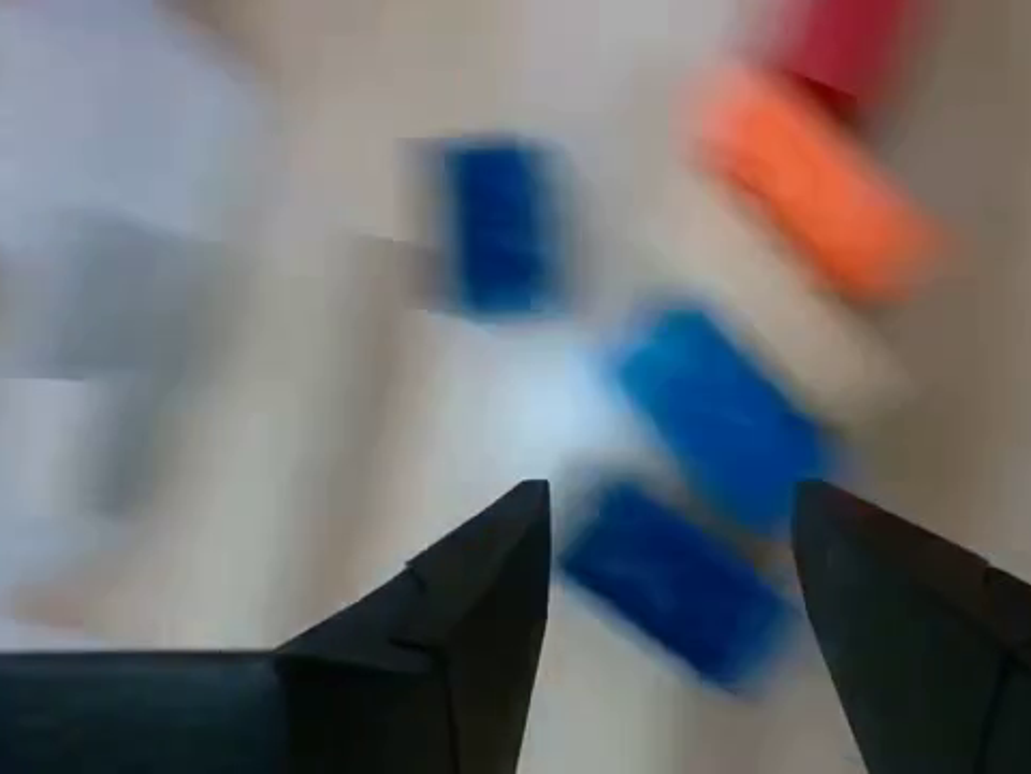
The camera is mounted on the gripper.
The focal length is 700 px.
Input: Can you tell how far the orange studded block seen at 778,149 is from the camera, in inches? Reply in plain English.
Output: From the viewpoint of this photo, the orange studded block seen at 778,149 is 6.8 inches away.
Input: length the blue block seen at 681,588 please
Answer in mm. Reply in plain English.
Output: From one end to the other, the blue block seen at 681,588 is roughly 59 millimetres.
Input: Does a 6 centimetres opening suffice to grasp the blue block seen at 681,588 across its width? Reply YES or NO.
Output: YES.
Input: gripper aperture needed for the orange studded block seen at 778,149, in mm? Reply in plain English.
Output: The orange studded block seen at 778,149 is roughly 28 millimetres across.
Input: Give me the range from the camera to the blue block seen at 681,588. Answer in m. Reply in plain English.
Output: The camera sees the blue block seen at 681,588 at a depth of 0.184 metres.
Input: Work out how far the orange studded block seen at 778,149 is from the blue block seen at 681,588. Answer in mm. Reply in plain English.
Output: The distance of the orange studded block seen at 778,149 from the blue block seen at 681,588 is about 115 millimetres.
